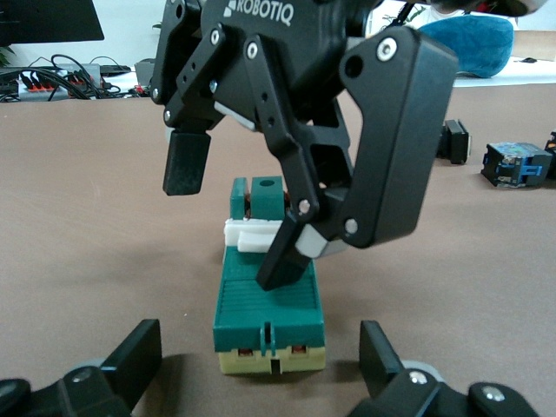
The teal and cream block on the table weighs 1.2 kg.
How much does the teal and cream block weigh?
1.2 kg
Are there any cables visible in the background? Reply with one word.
Yes
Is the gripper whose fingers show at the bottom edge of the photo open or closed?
It is open.
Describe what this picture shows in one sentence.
A black robotic gripper reaches down to a teal and cream block with a white part on a brown tabletop, with two more black fingers at the bottom edge and cables and other items in the background.
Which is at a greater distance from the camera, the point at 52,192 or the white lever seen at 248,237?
point at 52,192
